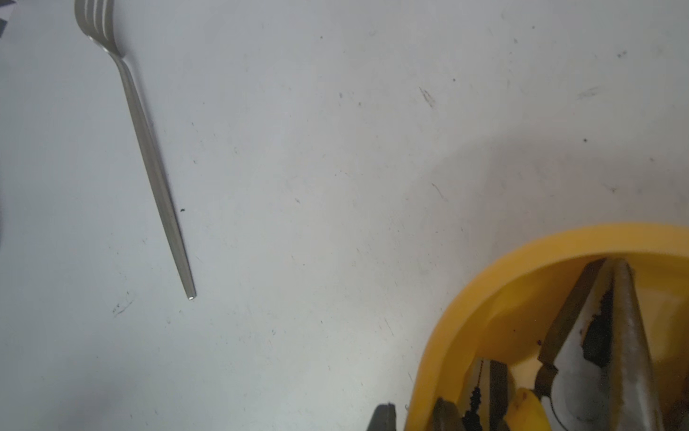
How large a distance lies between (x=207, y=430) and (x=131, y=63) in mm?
249

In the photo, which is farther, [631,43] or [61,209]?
[61,209]

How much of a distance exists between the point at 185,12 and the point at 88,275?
20.9 centimetres

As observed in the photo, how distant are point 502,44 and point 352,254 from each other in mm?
114

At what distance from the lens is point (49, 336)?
0.327m

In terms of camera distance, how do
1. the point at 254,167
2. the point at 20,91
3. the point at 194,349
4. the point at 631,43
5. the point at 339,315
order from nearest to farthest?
the point at 631,43
the point at 339,315
the point at 254,167
the point at 194,349
the point at 20,91

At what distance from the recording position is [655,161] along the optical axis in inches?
3.95

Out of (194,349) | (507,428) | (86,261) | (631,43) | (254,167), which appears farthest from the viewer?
(86,261)

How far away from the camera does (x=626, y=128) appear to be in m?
0.105

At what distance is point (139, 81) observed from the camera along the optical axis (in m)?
0.261

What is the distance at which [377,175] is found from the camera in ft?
0.524

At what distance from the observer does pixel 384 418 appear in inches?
3.11

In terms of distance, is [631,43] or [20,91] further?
[20,91]

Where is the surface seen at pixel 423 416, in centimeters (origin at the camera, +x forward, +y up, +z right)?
(7.6, -4.8, 2.0)

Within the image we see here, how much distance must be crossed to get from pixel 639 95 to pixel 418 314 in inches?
4.78

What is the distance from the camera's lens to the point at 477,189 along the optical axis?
134 mm

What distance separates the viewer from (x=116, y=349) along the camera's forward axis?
0.899 feet

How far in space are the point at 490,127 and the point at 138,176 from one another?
24.7cm

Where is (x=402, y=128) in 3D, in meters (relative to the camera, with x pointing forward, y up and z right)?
(0.154, 0.039, 0.030)

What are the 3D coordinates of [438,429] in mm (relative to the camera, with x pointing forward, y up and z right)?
(72, -49, 23)

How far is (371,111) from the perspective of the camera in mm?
163

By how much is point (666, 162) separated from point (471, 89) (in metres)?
0.078

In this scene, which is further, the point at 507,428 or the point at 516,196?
the point at 516,196
